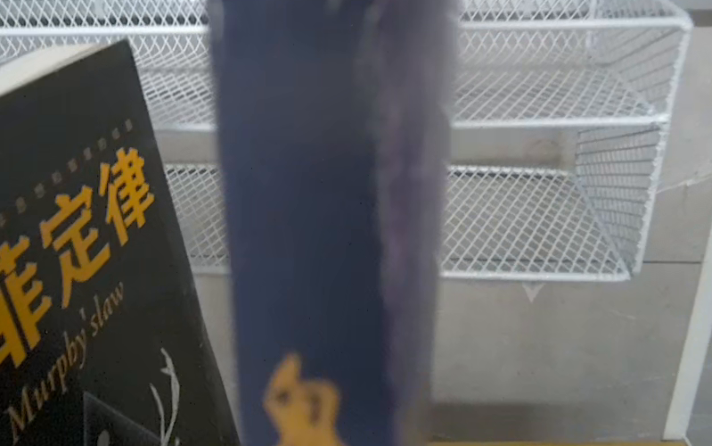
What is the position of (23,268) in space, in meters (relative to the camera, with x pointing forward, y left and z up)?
(0.163, 0.089, -0.010)

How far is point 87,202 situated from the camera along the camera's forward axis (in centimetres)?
19.1

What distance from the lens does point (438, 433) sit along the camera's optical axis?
1.730 feet

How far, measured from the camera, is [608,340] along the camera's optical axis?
0.486 meters

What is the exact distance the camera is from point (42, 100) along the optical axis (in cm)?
16.8

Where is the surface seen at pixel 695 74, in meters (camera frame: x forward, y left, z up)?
(0.392, -0.224, 0.094)

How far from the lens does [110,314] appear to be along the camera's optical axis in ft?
0.660

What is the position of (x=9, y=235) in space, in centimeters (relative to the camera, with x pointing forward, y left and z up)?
(15.7, 9.0, -0.2)

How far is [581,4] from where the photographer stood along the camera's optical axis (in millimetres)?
340

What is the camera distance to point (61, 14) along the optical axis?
13.89 inches

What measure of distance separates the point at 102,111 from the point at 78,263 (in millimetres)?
48

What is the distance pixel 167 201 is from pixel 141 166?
0.022 meters

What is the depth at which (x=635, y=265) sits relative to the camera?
316mm

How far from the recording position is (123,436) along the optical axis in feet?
0.682
